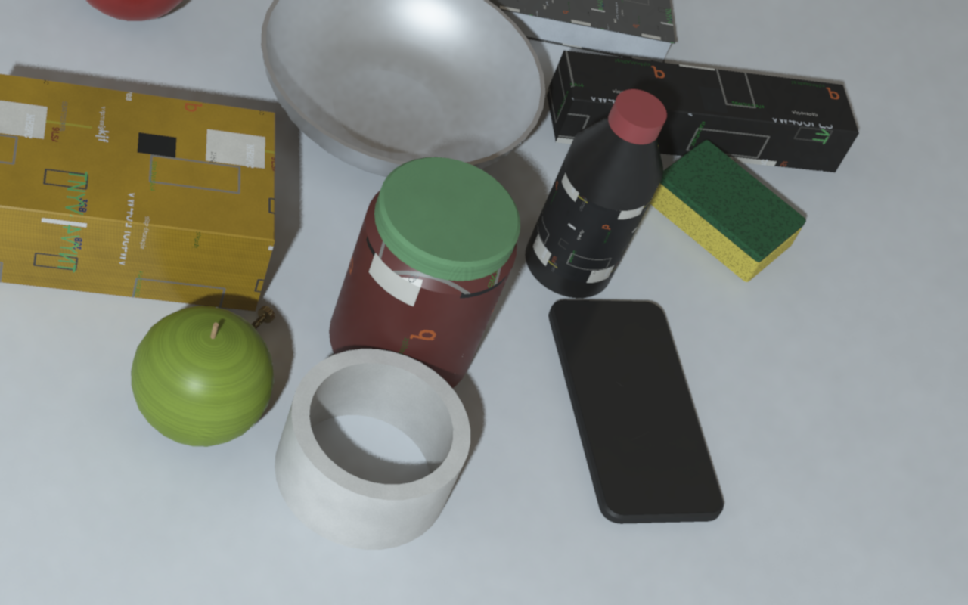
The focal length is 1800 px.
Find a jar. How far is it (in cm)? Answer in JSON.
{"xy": [428, 265], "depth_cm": 91.3}
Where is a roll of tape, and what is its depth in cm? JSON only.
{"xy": [393, 403], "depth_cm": 97.5}
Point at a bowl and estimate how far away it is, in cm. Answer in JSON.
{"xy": [403, 79], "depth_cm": 115.9}
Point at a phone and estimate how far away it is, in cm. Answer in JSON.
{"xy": [634, 413], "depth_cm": 102.9}
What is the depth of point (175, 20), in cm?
114.2
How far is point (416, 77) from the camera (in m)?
1.16
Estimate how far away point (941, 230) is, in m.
1.21
